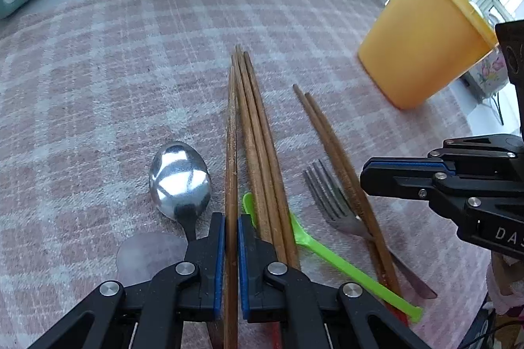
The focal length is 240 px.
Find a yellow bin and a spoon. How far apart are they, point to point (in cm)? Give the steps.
Yellow bin: pixel (416, 47), depth ≈ 15.3 cm
Spoon: pixel (179, 172), depth ≈ 13.1 cm
Difference across the image ≈ 22.3 cm
Depth difference = 15.3 - 13.1 = 2.2 cm
Distance = √(difference across the image² + depth difference²) = √(22.3² + 2.2²) = 22.4 cm
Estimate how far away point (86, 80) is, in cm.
15.2
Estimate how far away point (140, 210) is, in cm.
13.0
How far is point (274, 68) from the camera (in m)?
0.191
